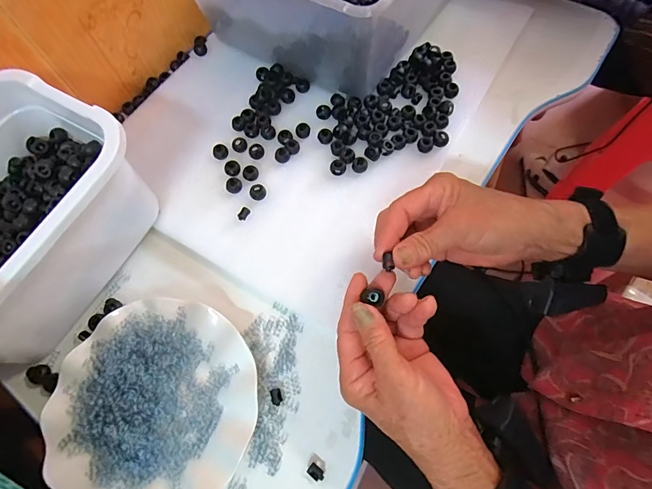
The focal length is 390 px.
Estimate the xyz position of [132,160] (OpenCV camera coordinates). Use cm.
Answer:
(-24.1, -10.5, 48.4)

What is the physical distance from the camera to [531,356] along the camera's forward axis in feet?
1.417

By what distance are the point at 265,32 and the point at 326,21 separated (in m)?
0.118

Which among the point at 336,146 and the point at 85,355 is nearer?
the point at 85,355

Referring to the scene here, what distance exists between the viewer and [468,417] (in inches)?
11.23

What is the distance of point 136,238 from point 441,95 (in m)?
0.387

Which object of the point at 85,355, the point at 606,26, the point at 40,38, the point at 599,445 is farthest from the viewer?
the point at 606,26

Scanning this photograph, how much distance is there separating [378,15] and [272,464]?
403 mm

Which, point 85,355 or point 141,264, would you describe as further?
point 141,264

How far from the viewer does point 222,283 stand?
40.6cm

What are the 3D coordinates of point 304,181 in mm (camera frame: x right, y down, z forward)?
(-24, -71, 438)

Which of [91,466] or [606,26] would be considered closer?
[91,466]

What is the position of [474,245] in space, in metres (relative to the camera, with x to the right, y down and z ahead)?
(0.112, 0.001, 0.293)

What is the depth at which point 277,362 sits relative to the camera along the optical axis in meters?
0.365

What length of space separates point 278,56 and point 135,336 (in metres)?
0.381

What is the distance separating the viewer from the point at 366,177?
433mm

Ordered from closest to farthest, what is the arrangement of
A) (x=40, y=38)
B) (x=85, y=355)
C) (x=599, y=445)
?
1. (x=599, y=445)
2. (x=85, y=355)
3. (x=40, y=38)

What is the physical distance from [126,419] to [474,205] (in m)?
0.335

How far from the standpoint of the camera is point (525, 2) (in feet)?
1.777

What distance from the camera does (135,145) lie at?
19.56 inches

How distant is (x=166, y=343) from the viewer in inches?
14.41

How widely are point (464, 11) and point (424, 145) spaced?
24.0 cm

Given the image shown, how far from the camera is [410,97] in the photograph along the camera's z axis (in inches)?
18.74
